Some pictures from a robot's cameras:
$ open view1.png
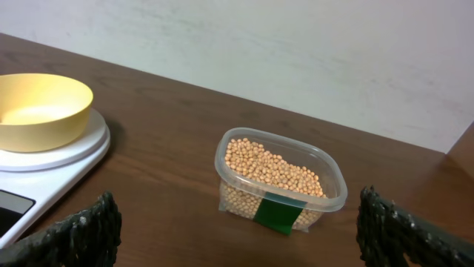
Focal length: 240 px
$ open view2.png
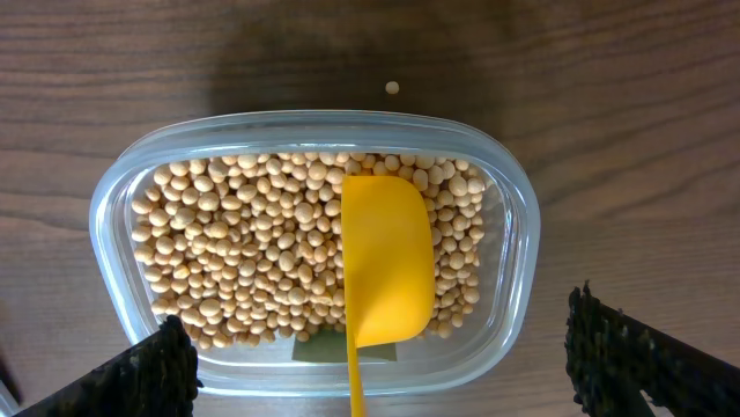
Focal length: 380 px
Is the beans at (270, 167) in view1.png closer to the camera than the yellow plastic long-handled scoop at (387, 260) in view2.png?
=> no
